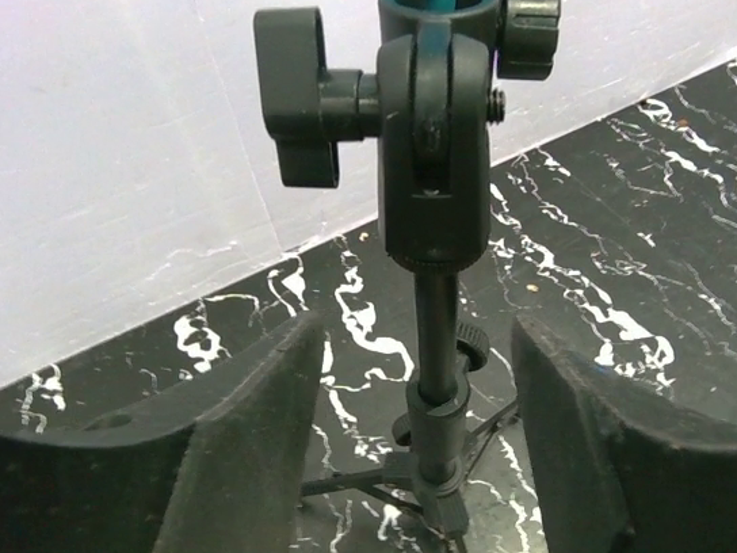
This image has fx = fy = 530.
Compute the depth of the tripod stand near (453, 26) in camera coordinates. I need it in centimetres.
8.8 centimeters
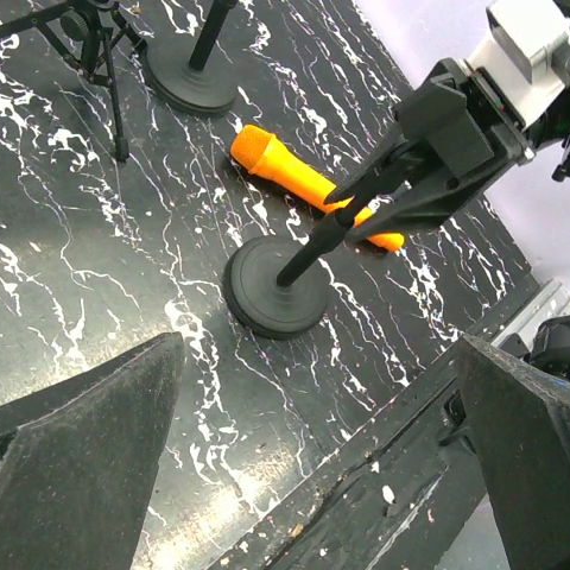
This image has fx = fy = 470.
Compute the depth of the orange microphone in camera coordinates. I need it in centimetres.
49.1 centimeters
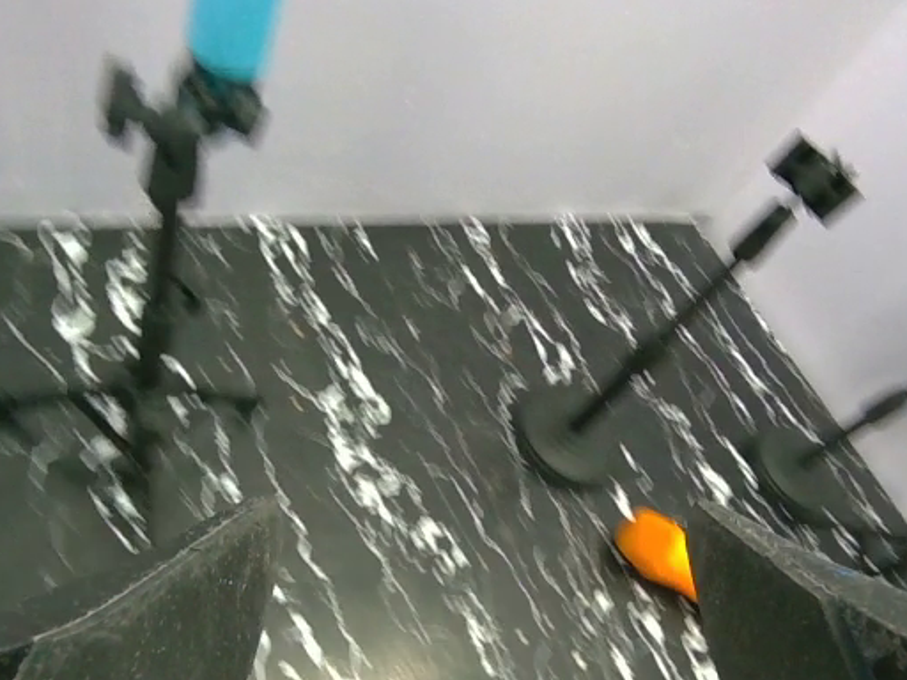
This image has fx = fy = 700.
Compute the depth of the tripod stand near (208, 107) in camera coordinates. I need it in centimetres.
26.6 centimeters
